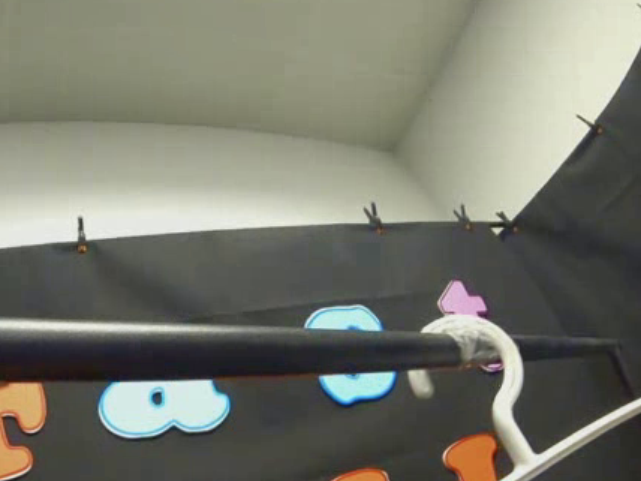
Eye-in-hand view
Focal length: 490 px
[INFO] distance from the surface at (x=29, y=436) to the surface at (x=400, y=280): 0.84 m
[INFO] est. distance the surface at (x=321, y=95) to the surface at (x=382, y=21): 0.54 m
[INFO] closest between the surface at (x=29, y=436) and the surface at (x=382, y=21): the surface at (x=29, y=436)
[INFO] Euclidean distance the surface at (x=193, y=113) to the surface at (x=369, y=78): 0.88 m
